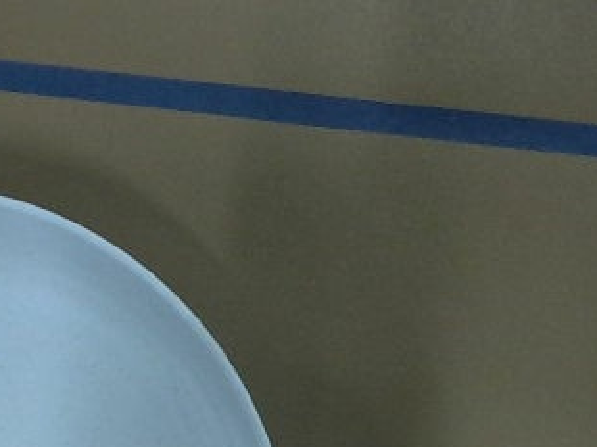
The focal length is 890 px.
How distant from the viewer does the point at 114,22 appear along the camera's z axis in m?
0.295

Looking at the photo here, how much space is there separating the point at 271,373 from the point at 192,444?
0.107 ft

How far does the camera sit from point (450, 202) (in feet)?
0.903

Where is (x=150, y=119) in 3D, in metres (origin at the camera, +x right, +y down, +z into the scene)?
(-0.047, -0.033, 0.292)

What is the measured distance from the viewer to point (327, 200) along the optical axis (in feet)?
0.924

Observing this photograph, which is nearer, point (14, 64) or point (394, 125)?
point (394, 125)

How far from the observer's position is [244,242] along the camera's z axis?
0.286 m

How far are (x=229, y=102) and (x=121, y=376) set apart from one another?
3.65 inches

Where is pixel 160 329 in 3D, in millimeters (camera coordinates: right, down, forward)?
(-41, 32, 268)

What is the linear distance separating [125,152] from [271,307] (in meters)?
0.068

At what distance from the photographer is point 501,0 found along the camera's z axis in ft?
0.906

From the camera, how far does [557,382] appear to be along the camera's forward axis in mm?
267

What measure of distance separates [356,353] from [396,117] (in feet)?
0.247

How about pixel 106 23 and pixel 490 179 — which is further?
pixel 106 23

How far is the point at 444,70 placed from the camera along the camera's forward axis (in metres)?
0.278

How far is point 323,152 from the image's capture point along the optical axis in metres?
0.283

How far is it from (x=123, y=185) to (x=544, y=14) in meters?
0.143

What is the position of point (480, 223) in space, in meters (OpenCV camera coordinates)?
(0.057, 0.000, 0.274)

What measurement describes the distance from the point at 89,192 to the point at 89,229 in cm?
3.2

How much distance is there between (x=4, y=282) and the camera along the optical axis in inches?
11.21
